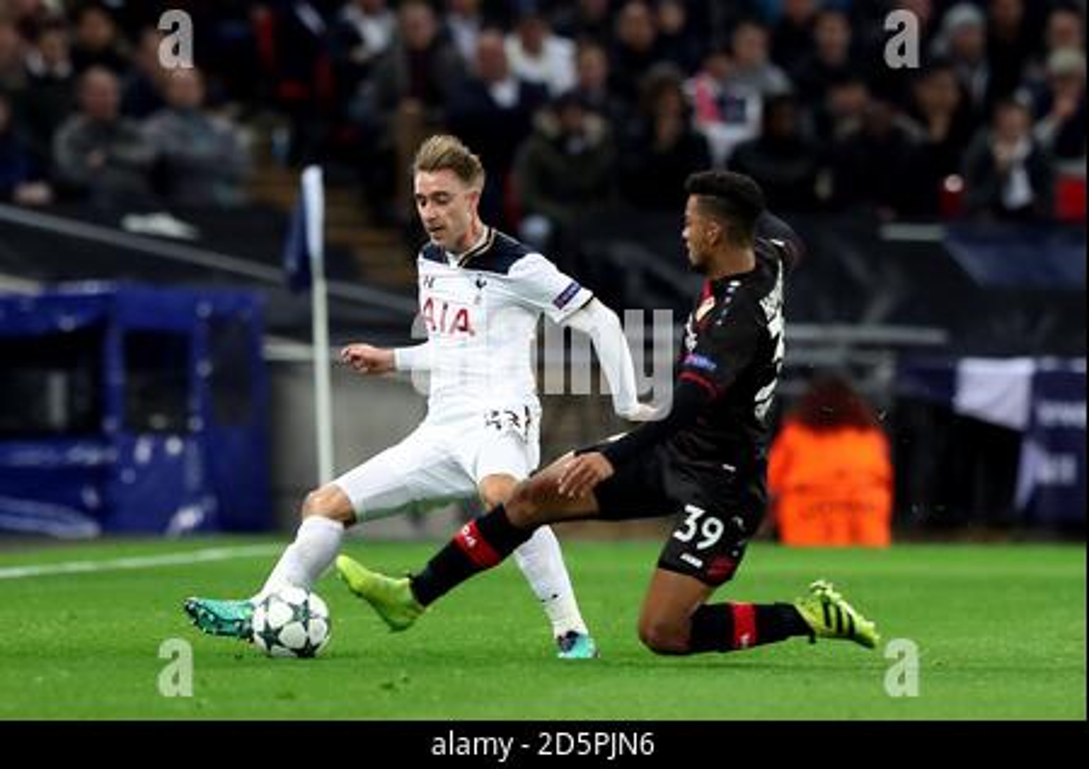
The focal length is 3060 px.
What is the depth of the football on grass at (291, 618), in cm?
1264.1
